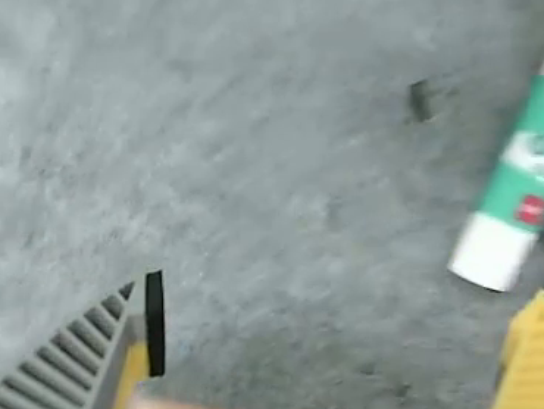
Guess how far the glue stick at (532, 171) is from the lens. Use cm. About 21.8 cm.
Can you tell how far the point at (255, 244) is from the camera? Use cm. About 22.9 cm.
More than 10 cm between the camera and the point at (258, 339)? Yep.
dist the glue stick at (532, 171) to the point at (203, 75)? Use cm. About 10.5 cm.
